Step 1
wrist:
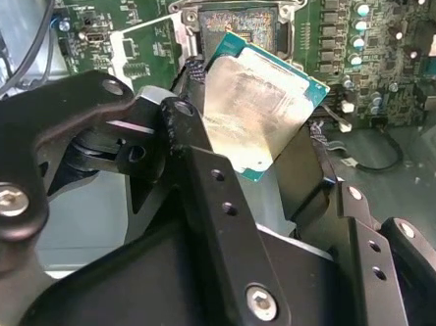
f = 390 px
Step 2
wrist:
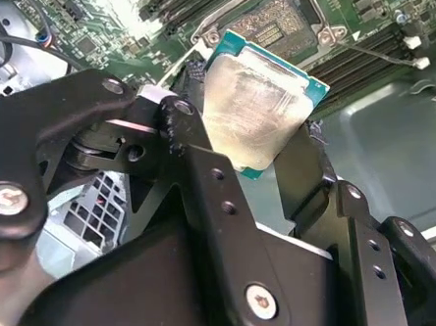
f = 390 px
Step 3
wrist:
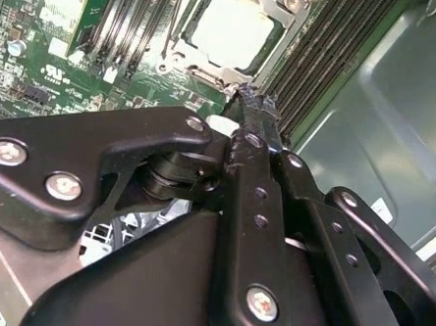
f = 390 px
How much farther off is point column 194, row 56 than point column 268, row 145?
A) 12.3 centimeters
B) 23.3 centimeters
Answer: A
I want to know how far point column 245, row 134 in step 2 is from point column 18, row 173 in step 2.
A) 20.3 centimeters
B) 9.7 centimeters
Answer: B
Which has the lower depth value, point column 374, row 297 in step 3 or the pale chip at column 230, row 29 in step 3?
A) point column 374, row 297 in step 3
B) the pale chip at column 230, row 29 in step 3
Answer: A
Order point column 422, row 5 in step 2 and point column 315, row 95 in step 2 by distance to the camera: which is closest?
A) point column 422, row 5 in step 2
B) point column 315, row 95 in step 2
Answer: B
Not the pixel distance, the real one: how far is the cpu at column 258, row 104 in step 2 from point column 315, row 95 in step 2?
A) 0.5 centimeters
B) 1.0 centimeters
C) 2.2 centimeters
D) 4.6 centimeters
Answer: C
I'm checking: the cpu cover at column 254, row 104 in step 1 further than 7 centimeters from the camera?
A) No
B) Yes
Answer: B
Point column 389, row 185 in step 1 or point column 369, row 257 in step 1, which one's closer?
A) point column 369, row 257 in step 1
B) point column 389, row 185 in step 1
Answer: A
